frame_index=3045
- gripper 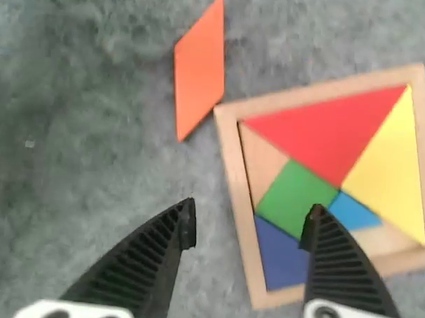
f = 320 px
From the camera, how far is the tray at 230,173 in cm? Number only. 18.2
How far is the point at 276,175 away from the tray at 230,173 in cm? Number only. 2.7
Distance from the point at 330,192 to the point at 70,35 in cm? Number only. 17.0
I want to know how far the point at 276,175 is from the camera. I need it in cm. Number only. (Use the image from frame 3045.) 18.6
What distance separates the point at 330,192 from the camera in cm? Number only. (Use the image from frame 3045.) 19.0
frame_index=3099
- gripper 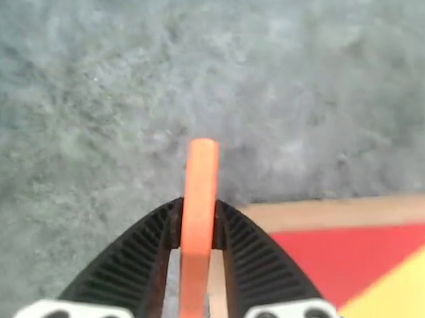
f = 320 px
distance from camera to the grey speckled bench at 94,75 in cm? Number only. 13.4
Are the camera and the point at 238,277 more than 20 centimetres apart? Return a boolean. False
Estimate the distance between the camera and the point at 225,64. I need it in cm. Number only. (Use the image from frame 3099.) 14.4
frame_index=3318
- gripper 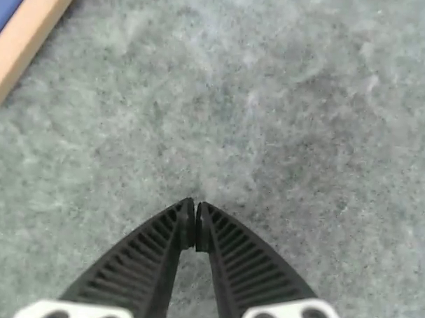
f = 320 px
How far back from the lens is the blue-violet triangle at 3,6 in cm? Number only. 11.5
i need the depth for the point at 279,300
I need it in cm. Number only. 8.1
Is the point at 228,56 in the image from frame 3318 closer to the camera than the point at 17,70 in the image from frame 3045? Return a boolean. True
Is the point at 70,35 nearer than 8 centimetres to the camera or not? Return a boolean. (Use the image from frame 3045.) False
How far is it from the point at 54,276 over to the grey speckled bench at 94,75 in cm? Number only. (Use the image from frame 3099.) 10.8
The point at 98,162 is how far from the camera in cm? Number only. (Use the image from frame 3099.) 15.0
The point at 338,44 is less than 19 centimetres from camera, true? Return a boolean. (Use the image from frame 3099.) True
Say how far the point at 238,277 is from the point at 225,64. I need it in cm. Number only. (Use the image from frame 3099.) 9.3
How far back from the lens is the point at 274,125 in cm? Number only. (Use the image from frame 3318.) 14.5
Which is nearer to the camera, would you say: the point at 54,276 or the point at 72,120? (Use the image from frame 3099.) point at 72,120
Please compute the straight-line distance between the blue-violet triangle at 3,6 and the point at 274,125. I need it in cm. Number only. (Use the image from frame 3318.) 11.7
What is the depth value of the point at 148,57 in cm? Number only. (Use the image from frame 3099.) 13.8
